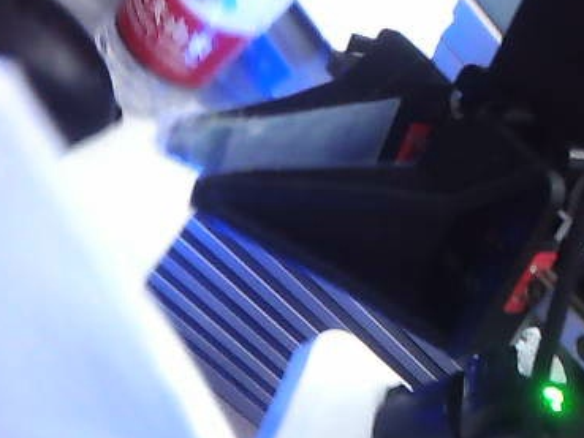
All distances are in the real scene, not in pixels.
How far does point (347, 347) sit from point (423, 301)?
257 millimetres

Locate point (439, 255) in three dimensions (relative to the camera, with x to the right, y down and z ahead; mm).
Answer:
(40, 10, 192)

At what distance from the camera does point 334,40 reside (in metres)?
0.42

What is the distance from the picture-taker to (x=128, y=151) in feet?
1.33

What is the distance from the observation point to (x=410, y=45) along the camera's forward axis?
220mm

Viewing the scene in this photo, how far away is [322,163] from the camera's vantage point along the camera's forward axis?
0.690 ft

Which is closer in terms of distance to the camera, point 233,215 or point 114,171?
point 233,215

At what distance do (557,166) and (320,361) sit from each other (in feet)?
0.89

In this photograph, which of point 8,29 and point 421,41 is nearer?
point 8,29

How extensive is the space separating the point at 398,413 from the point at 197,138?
279 millimetres

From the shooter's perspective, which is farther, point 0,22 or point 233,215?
point 0,22

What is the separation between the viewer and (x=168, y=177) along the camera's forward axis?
1.367ft

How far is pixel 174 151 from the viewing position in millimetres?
190

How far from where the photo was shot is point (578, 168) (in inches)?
7.15

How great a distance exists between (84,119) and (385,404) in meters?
0.24

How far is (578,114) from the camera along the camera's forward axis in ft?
0.63

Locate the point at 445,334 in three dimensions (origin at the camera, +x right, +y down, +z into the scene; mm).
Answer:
(42, 32, 193)

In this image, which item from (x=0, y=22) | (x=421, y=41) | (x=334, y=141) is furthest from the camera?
(x=421, y=41)

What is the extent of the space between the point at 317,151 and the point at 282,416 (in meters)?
0.23

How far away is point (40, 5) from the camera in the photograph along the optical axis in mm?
362

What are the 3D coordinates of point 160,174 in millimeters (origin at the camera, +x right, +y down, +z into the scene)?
(-74, -25, 414)

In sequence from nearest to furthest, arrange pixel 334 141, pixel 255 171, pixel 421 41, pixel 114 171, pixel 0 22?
pixel 255 171 < pixel 334 141 < pixel 0 22 < pixel 114 171 < pixel 421 41

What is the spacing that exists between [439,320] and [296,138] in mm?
64
